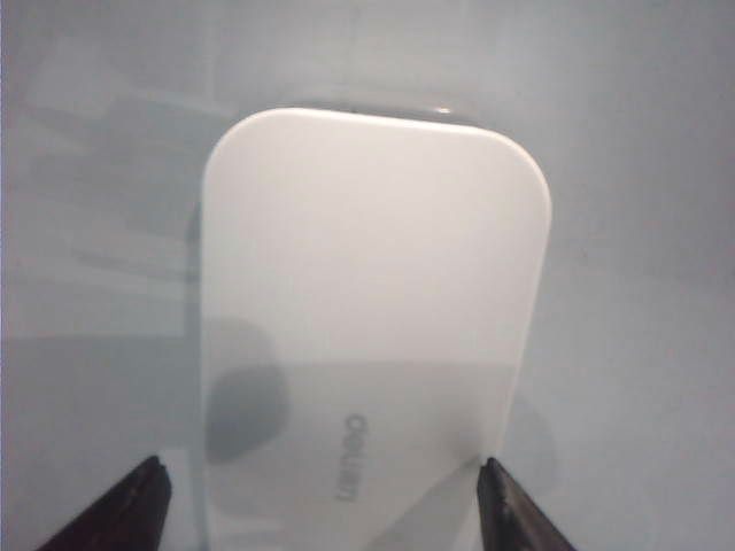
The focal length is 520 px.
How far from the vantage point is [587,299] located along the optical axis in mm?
112

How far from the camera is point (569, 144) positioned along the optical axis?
0.10m

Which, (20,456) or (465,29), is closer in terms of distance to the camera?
(465,29)

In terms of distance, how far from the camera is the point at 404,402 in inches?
4.45

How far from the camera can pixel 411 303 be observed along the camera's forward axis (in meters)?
0.10

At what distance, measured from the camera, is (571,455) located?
5.04 inches

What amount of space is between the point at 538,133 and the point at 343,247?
0.04 m

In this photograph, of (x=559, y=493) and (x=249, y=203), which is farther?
(x=559, y=493)

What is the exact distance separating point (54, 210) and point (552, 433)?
0.391ft

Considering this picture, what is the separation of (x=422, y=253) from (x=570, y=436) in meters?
0.06

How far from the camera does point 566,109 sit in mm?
98

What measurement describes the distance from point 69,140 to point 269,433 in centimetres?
7.2

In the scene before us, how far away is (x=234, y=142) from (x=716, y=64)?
0.290 feet

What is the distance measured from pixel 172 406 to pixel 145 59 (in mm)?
75

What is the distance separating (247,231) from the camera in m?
0.10

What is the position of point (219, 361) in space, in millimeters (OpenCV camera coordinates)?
(-33, 18, 111)

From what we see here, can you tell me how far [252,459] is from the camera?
12.0 cm

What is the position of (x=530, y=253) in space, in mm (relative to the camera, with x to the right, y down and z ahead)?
(30, -4, 101)

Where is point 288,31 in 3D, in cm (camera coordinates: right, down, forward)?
(-1.5, -4.3, 9.4)

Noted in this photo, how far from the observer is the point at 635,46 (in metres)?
0.09
